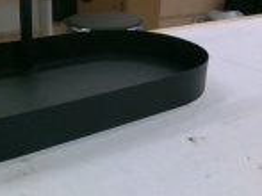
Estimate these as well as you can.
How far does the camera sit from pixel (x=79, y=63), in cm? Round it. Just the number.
42
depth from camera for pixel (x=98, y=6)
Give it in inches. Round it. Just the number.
98
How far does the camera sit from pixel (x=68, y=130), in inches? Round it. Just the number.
11
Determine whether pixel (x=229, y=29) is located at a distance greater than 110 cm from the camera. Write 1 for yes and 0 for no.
0
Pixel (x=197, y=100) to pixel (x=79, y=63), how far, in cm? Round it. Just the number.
14
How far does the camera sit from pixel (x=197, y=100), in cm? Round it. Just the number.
34
